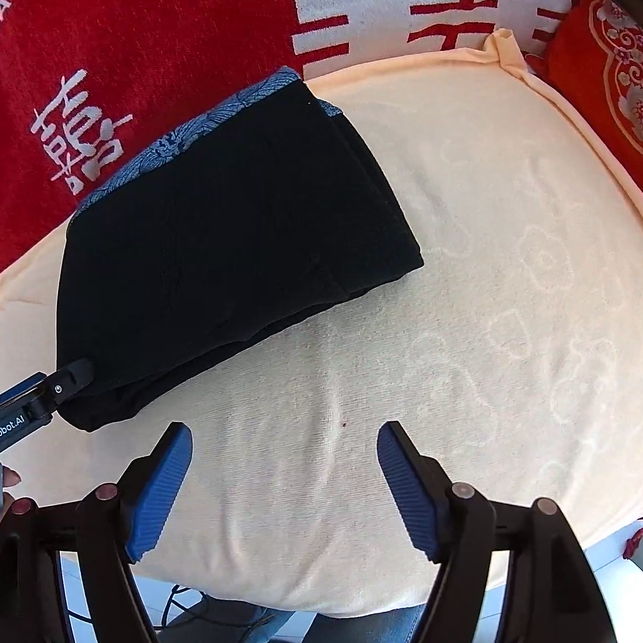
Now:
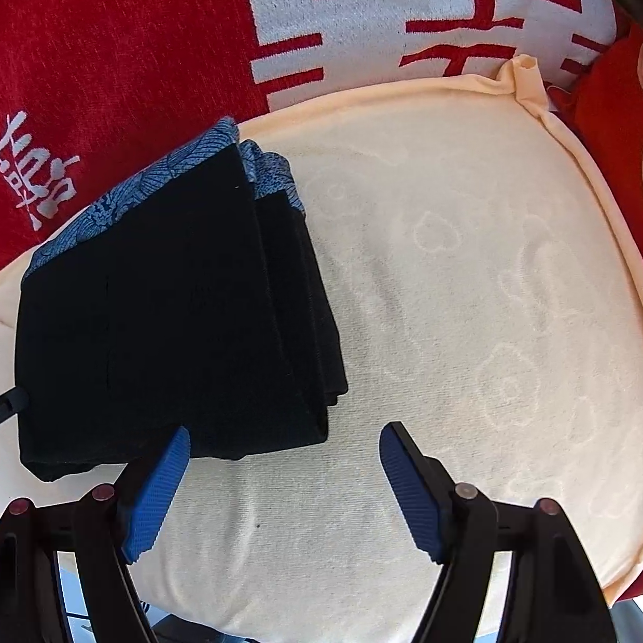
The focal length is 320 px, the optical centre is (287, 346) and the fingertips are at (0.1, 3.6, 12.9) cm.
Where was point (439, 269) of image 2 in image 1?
[467, 176]
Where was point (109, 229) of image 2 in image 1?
[175, 159]
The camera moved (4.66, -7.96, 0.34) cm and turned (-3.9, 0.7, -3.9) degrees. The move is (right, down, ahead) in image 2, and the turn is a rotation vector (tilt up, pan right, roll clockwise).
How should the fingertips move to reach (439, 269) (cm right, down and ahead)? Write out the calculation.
In image 1: (467, 176)
Lens distortion: too large to triangulate
Depth ≈ 16.8 cm
Right of the camera ≈ 8.9 cm
Down from the camera ≈ -4.5 cm
From the fingertips = (right, down, depth) − fingertips = (8.9, -4.5, 16.8) − (0.1, 3.6, 12.9) = (8.8, -8.1, 3.9) cm
If I closed now, would that point be between the fingertips? no
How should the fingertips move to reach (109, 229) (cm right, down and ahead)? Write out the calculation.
In image 1: (175, 159)
Lens distortion: too large to triangulate
Depth ≈ 18.2 cm
Right of the camera ≈ -12.1 cm
Down from the camera ≈ -7.9 cm
From the fingertips = (right, down, depth) − fingertips = (-12.1, -7.9, 18.2) − (0.1, 3.6, 12.9) = (-12.2, -11.5, 5.3) cm
If I closed now, would that point be between the fingertips? no
